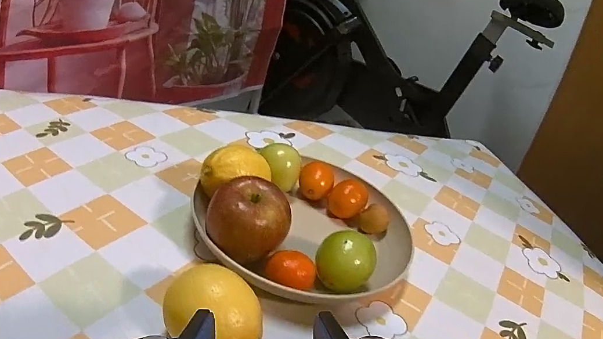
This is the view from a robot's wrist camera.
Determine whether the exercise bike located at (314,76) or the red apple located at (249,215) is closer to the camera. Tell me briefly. The red apple, I think.
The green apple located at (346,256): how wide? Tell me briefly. That'd be about 46 mm.
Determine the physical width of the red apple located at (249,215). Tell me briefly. Somewhere near 60 mm.
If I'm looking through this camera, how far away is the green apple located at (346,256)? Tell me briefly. Somewhere near 311 mm.
